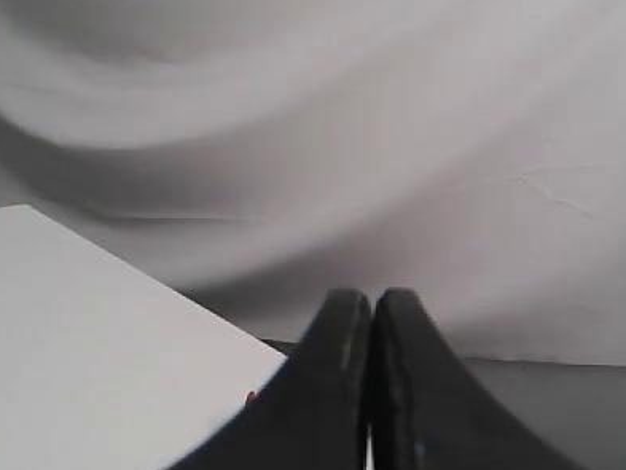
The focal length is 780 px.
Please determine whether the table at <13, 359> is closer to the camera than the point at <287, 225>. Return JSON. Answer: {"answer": true}
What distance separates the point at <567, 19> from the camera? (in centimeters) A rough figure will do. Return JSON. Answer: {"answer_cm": 80}
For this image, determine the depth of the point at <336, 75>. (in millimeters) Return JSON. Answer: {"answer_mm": 969}
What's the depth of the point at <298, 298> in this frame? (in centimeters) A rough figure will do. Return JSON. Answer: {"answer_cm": 109}
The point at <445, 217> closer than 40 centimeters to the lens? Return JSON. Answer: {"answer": false}
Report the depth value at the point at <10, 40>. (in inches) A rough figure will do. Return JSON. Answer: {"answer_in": 52}
